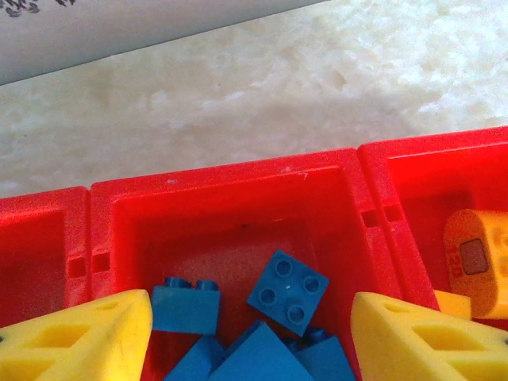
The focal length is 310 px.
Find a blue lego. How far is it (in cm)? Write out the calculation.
Location: (288, 291)
Endpoints: (261, 275), (315, 308)
Apparent size = √((315 - 261)² + (308 - 275)²) = 63 px
Real size ≈ 3.1 cm
Depth = focal length × real size / apparent size = 310 × 3.1 / 63 = 15.3 cm
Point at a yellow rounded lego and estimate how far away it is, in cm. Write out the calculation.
Location: (475, 233)
Endpoints: (475, 210), (475, 317)
Apparent size = 317 - 210 = 107 px
Real size ≈ 6.0 cm
Depth = focal length × real size / apparent size = 310 × 6.0 / 107 = 17.4 cm
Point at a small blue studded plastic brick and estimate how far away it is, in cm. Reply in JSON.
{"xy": [205, 355], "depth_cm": 15.1}
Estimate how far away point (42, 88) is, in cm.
24.2
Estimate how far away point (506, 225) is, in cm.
17.2
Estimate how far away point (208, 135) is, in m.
0.232
